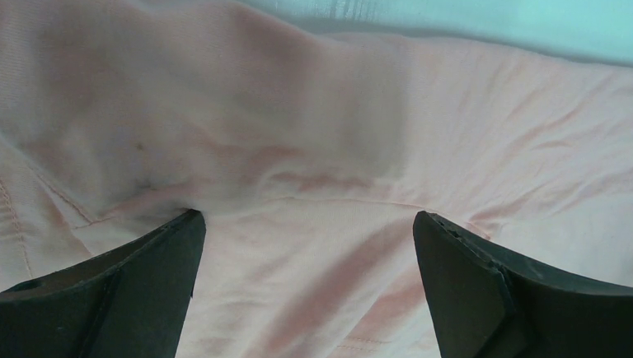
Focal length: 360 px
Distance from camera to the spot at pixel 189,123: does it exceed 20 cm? No.
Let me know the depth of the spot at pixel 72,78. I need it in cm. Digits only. 11.1
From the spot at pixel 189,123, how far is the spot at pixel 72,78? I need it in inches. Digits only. 1.5
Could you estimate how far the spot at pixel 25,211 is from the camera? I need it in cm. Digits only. 12.7
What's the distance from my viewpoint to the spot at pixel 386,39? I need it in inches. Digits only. 5.4
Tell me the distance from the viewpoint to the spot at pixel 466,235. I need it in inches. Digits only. 4.3
